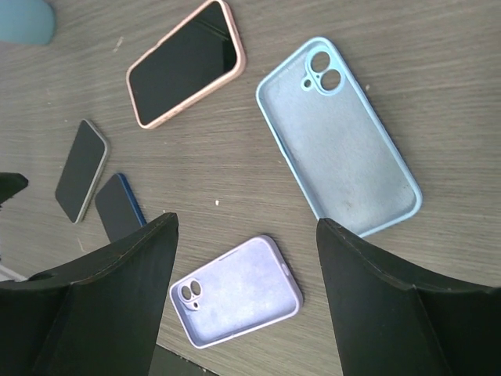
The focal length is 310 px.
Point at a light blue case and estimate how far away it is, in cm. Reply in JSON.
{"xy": [355, 180], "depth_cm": 23.3}
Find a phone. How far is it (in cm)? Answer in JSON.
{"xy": [200, 55], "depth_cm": 29.3}
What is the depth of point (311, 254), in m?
0.261
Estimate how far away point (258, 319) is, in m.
0.289
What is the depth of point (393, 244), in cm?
22.5
